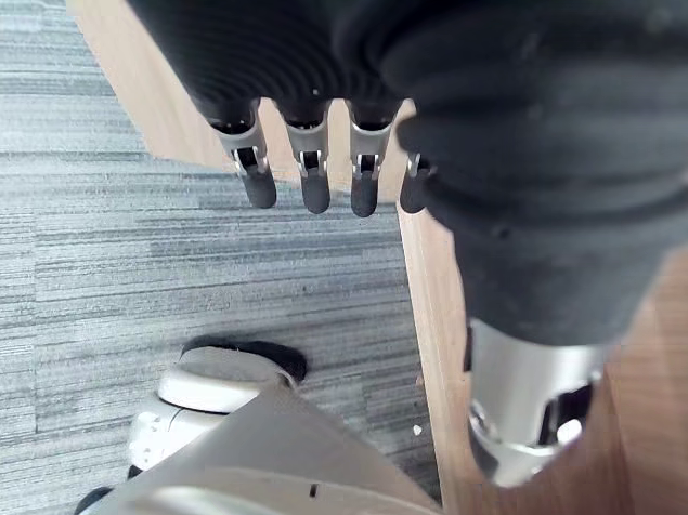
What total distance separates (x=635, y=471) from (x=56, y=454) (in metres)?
0.948

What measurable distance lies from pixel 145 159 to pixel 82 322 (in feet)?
0.908

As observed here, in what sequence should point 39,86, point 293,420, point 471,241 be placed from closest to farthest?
1. point 471,241
2. point 293,420
3. point 39,86

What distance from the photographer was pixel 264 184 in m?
0.170

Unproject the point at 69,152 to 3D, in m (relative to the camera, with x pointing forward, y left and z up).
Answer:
(0.542, 0.437, 0.168)

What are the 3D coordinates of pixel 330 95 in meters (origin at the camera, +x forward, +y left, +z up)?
(0.076, 0.003, 0.037)

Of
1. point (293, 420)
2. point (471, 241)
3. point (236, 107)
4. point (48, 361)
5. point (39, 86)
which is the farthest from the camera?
point (39, 86)

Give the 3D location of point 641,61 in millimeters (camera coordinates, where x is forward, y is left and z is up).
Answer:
(35, -33, 21)

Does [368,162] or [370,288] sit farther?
[370,288]

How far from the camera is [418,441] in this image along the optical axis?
57.8 cm

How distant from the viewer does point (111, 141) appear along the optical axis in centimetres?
56.2

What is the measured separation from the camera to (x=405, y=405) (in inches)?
23.10

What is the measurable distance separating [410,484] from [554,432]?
0.079m

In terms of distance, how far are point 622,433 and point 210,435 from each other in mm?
785

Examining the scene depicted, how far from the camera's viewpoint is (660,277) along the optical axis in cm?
53.3

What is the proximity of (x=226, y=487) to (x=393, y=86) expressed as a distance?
11.5cm

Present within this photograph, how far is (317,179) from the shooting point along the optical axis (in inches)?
6.98

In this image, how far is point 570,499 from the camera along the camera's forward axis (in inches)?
21.75

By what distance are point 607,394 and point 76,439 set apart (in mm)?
901

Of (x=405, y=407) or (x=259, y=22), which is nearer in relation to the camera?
(x=259, y=22)

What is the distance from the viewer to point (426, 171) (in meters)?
0.125

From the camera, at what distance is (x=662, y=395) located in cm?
53.2

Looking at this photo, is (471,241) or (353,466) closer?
(471,241)
